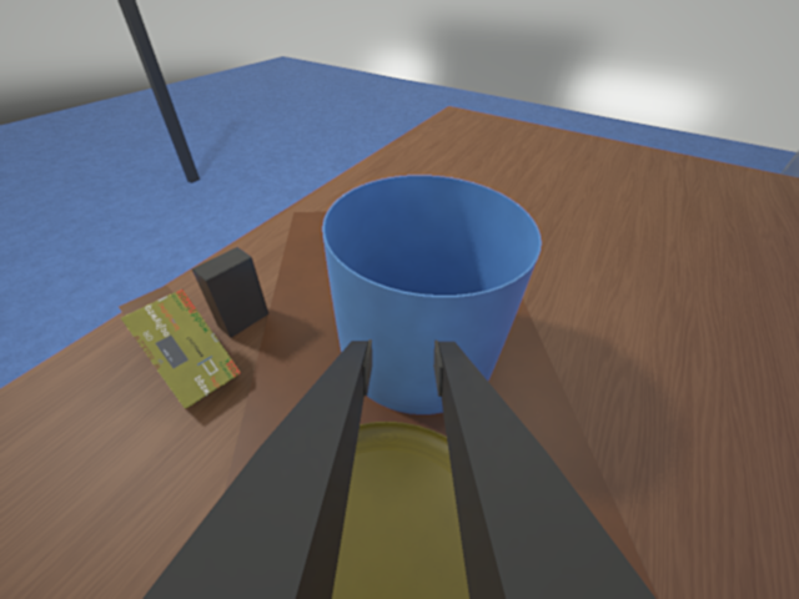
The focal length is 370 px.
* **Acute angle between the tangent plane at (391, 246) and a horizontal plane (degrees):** 89
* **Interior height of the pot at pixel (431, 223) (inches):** 5.9
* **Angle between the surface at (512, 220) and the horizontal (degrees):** 90
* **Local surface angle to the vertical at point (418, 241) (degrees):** 1
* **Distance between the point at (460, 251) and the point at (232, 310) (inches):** 9.7
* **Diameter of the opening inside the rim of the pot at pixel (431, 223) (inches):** 6.6
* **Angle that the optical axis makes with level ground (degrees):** 44
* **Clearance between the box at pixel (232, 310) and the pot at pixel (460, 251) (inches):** 3.6
